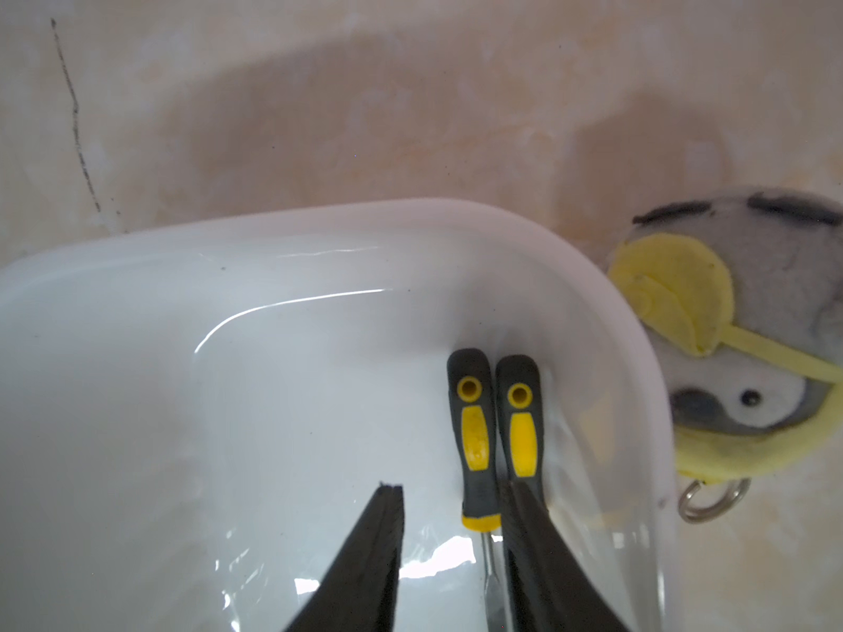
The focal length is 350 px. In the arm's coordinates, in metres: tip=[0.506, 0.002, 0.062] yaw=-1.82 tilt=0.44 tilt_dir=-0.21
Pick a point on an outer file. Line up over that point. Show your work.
Outer file: pixel (521, 433)
Where the gripper would land: (450, 447)
Gap right in the image: about 0.024 m
Gap up in the image: about 0.010 m
Image right, in the arm's axes = (cos(yaw), sin(yaw)) = (cos(-1.82), sin(-1.82)) = (-0.247, -0.969)
Image up, in the arm's axes = (-sin(yaw), cos(yaw)) = (0.969, -0.247)
Move = gap right * image right + gap up * image up = 0.024 * (-0.247, -0.969) + 0.010 * (0.969, -0.247) = (0.004, -0.026) m
Target = tip + move = (0.506, 0.002) + (0.004, -0.026) = (0.510, -0.024) m
Length of the move = sqrt(0.004^2 + (-0.026)^2) = 0.026 m
Already lined up (within 0.02 m)? 0.026 >= 0.02, so no
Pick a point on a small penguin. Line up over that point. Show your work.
Small penguin: pixel (760, 328)
Where the gripper would land: (450, 447)
Gap right in the image: about 0.070 m
Gap up in the image: about 0.048 m
Image right, in the arm's axes = (cos(yaw), sin(yaw)) = (cos(-1.82), sin(-1.82)) = (-0.247, -0.969)
Image up, in the arm's axes = (-sin(yaw), cos(yaw)) = (0.969, -0.247)
Move = gap right * image right + gap up * image up = 0.070 * (-0.247, -0.969) + 0.048 * (0.969, -0.247) = (0.029, -0.080) m
Target = tip + move = (0.506, 0.002) + (0.029, -0.080) = (0.535, -0.078) m
Length of the move = sqrt(0.029^2 + (-0.080)^2) = 0.085 m
Already lined up (within 0.02 m)? 0.085 >= 0.02, so no
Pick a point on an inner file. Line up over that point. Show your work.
Inner file: pixel (472, 433)
Where the gripper would land: (450, 447)
Gap right in the image: about 0.008 m
Gap up in the image: about 0.010 m
Image right, in the arm's axes = (cos(yaw), sin(yaw)) = (cos(-1.82), sin(-1.82)) = (-0.247, -0.969)
Image up, in the arm's axes = (-sin(yaw), cos(yaw)) = (0.969, -0.247)
Move = gap right * image right + gap up * image up = 0.008 * (-0.247, -0.969) + 0.010 * (0.969, -0.247) = (0.008, -0.010) m
Target = tip + move = (0.506, 0.002) + (0.008, -0.010) = (0.514, -0.008) m
Length of the move = sqrt(0.008^2 + (-0.010)^2) = 0.013 m
Already lined up (within 0.02 m)? 0.013 < 0.02, so yes
